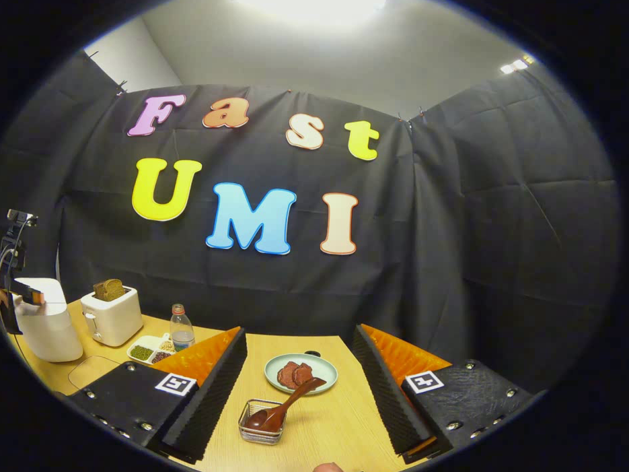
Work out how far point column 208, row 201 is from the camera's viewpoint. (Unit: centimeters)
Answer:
79.0 centimeters
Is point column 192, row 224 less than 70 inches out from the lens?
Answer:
yes
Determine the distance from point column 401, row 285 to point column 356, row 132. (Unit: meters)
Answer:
0.909 meters
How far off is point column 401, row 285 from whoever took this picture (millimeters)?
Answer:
884 millimeters
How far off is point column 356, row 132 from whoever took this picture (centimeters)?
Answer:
104.3 centimeters
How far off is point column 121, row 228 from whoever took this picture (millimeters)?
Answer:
654 millimeters
